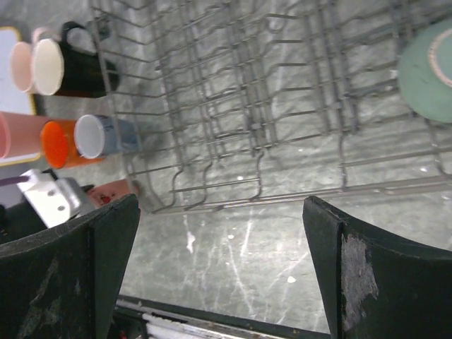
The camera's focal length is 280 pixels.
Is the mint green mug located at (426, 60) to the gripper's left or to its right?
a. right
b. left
a. right

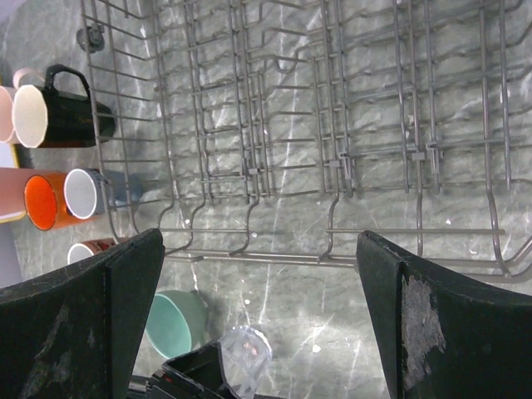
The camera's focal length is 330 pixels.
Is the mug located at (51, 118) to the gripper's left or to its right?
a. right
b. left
b. left

